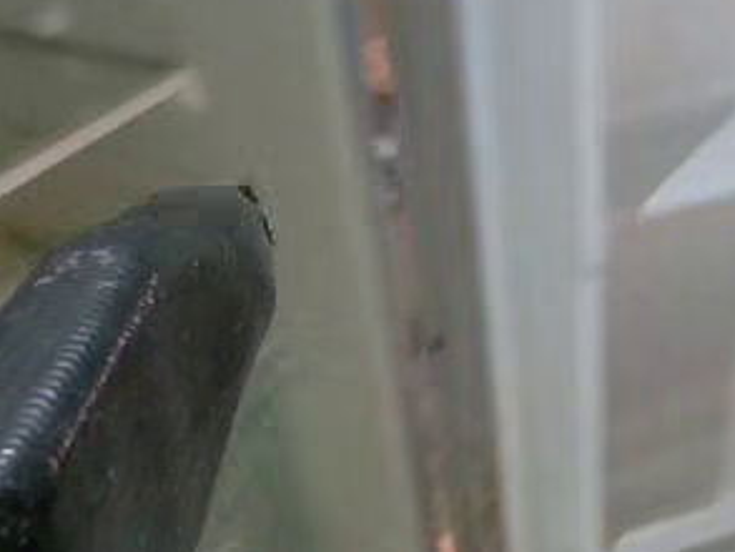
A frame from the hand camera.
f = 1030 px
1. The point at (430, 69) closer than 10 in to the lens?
no
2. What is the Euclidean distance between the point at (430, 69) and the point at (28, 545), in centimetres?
39.6 cm
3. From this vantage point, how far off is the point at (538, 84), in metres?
0.389 m
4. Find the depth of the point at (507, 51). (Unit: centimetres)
39.9 cm
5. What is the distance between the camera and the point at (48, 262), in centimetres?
8.0 cm
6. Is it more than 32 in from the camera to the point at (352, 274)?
no
